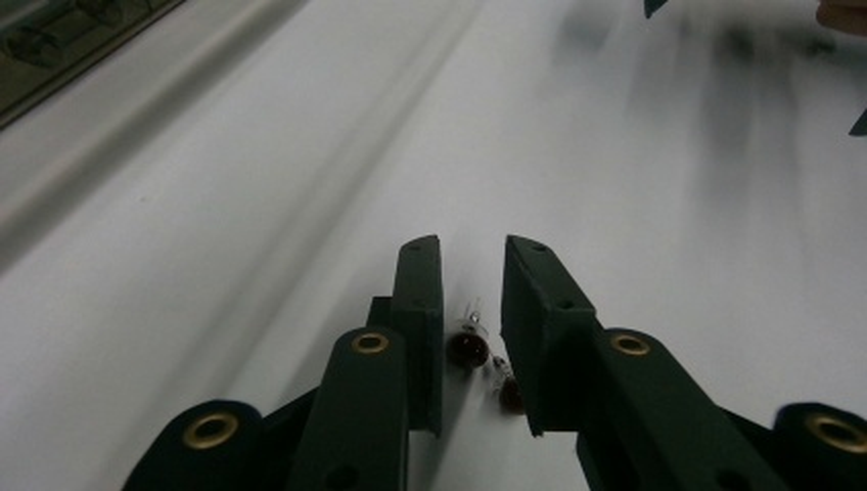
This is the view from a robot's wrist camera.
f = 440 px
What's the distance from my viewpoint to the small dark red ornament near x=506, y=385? It's about 11.7 cm away.
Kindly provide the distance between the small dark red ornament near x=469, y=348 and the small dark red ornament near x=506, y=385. About 1.4 cm, straight-line.
